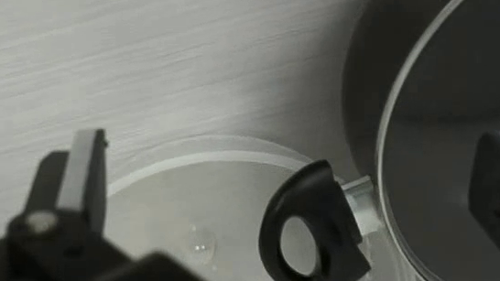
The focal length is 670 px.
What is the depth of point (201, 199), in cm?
48.0
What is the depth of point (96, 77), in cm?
44.7
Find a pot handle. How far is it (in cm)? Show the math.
Location: (308, 199)
Edge pixels: (260, 256), (353, 214)
Apparent span = sqrt((353 - 260)^2 + (256 - 214)^2) = 102 px
Physical span ≈ 5.7 cm
Distance = focal length * physical span / apparent span = 670 * 5.7 / 102 = 37.4 cm
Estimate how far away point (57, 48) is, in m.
0.439
